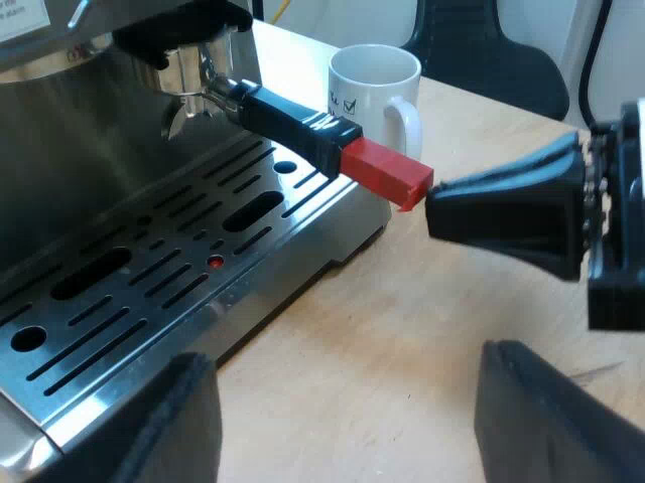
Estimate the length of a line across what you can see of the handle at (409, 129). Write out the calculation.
Physical span: about 5.0 cm
Edges: (394, 98), (421, 152)
Apparent span = sqrt((421 - 394)^2 + (152 - 98)^2) = 60 px
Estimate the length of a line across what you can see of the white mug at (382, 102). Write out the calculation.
Physical span: about 7.5 cm
Edges: (329, 102), (415, 102)
Apparent span = 415 - 329 = 86 px
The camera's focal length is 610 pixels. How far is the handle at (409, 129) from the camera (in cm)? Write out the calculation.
Distance = focal length * physical span / apparent span = 610 * 5.0 / 60 = 50.8 cm
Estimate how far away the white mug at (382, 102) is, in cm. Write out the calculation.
Distance = focal length * physical span / apparent span = 610 * 7.5 / 86 = 53.2 cm
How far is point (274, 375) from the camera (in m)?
0.401
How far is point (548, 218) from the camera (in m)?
0.258
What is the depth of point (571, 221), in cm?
25.3
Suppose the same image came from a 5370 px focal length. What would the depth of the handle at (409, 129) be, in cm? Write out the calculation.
Distance = focal length * physical span / apparent span = 5370 * 5.0 / 60 = 447.5 cm
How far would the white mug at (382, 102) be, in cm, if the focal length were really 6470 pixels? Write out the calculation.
Distance = focal length * physical span / apparent span = 6470 * 7.5 / 86 = 564.2 cm
